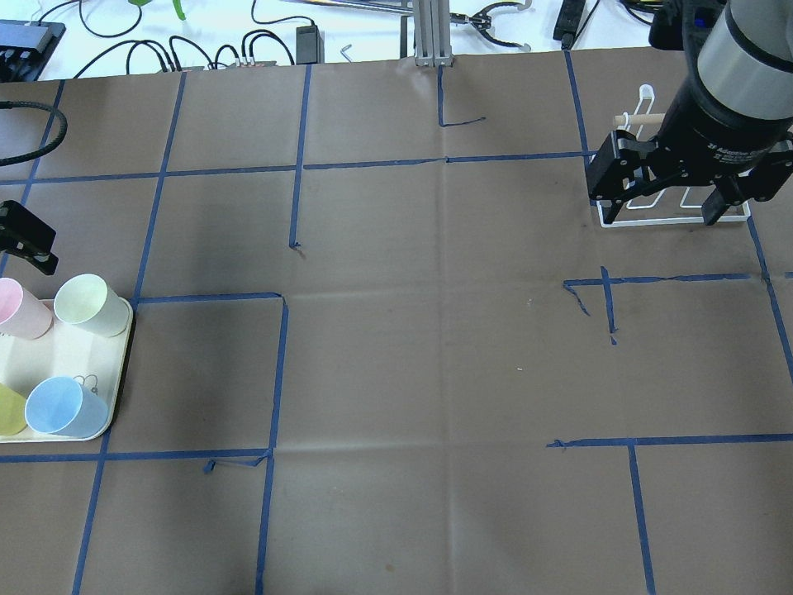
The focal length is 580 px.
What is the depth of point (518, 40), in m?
1.188
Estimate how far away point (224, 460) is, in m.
0.797
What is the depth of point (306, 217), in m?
0.951
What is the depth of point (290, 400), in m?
0.825
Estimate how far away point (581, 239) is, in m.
0.908
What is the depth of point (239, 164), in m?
1.002
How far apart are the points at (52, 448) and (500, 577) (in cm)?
64.0
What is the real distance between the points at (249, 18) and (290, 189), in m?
0.546
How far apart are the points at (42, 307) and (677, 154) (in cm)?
89.6
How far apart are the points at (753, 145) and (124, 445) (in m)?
0.834
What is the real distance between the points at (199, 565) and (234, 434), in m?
0.168
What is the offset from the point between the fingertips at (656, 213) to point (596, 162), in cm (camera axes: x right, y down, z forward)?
-7.6, -3.0, -7.5
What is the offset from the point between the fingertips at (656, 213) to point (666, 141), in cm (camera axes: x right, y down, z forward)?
-3.6, -3.6, -11.1
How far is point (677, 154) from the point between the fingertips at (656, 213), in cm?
12.3
